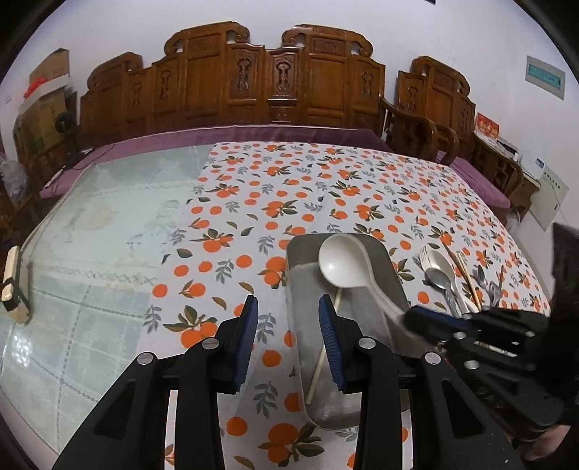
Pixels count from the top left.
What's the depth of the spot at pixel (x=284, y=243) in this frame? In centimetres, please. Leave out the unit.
32.5

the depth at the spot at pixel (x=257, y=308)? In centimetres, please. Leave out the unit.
11.9

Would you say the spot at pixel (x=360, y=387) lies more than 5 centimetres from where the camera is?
Yes

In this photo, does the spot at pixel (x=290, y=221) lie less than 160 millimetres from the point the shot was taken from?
No

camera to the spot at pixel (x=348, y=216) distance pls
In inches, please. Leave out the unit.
14.9

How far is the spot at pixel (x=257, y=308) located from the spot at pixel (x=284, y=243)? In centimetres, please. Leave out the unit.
21.0

